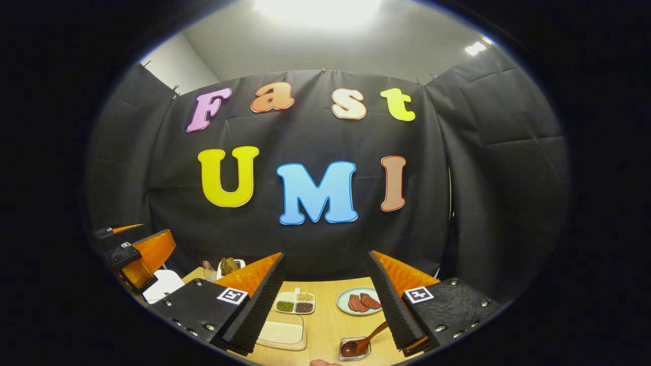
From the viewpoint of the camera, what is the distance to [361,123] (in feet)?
2.46

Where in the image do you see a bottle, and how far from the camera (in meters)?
(206, 270), 0.404 meters

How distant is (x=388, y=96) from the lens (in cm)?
78.2

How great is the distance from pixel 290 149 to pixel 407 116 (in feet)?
2.27

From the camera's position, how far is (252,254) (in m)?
0.66

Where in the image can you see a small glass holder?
(354, 349)

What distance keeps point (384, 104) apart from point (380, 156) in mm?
364

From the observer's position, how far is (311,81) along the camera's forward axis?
0.74 metres

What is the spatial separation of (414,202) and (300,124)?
2.379ft

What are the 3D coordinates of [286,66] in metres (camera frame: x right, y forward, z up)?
(-0.269, 0.794, 0.918)

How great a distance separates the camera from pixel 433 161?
75.9 cm

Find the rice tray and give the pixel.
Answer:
(281, 333)

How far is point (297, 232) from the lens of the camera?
2.268 feet

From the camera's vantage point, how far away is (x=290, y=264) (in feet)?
2.22

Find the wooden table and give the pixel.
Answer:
(328, 325)

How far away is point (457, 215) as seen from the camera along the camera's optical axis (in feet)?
2.13

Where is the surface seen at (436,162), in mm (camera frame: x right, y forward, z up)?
(620, 756, 148)

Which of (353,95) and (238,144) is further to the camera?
(353,95)

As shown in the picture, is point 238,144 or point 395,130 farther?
point 395,130

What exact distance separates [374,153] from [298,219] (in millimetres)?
495

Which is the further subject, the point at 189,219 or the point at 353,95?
the point at 353,95
